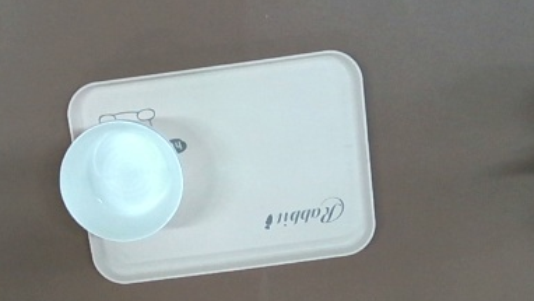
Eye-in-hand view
Grasp planning: width of the white bowl?
=> About 12.1 centimetres.
i need the depth for the white bowl
=> About 56.2 centimetres.
